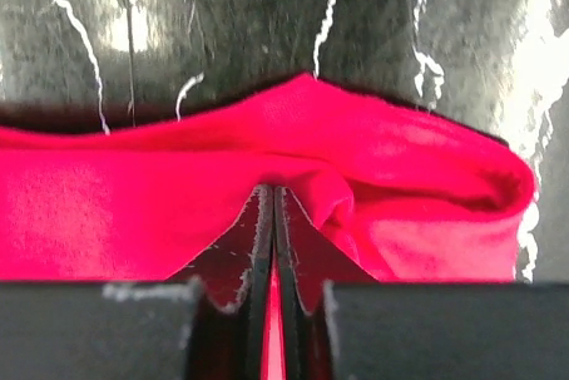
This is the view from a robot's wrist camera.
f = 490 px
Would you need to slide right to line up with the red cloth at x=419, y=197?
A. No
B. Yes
B.
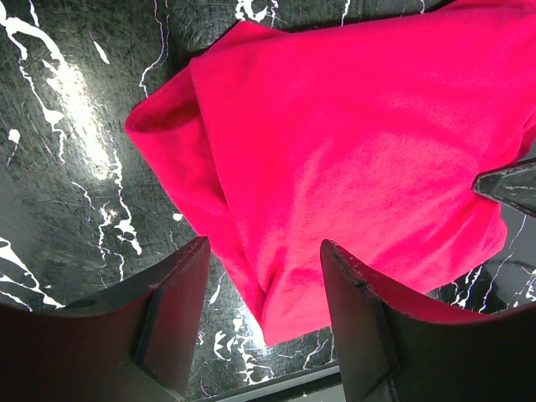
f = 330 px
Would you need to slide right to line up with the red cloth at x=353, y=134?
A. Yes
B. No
A.
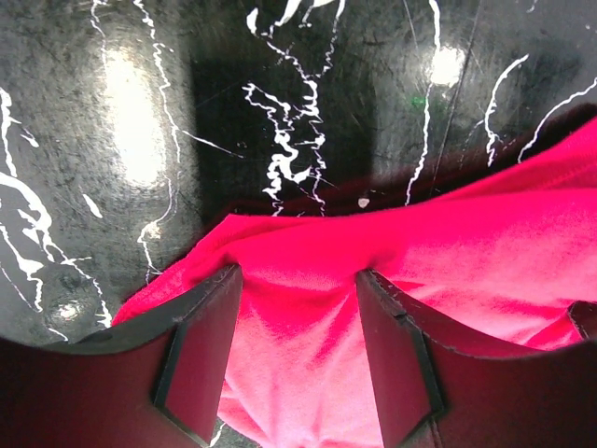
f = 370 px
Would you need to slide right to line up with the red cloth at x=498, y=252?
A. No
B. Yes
B.
